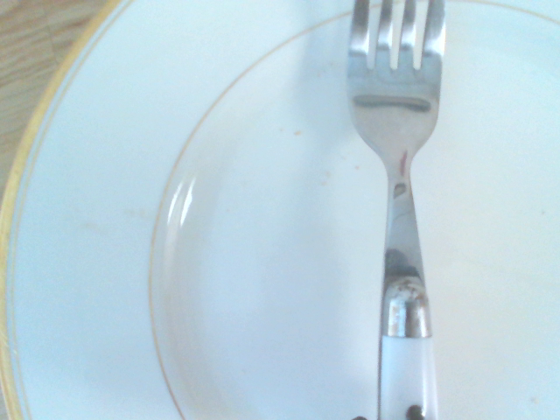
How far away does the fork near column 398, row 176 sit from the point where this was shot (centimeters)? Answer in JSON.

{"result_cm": 14.9}

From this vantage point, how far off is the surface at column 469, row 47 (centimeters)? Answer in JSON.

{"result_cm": 17.1}

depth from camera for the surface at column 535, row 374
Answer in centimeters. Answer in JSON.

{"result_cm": 16.6}

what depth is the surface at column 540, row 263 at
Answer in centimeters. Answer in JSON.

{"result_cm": 16.7}

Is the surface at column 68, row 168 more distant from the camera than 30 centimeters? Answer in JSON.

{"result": false}

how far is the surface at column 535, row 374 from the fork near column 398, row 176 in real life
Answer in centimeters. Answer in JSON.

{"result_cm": 7.8}

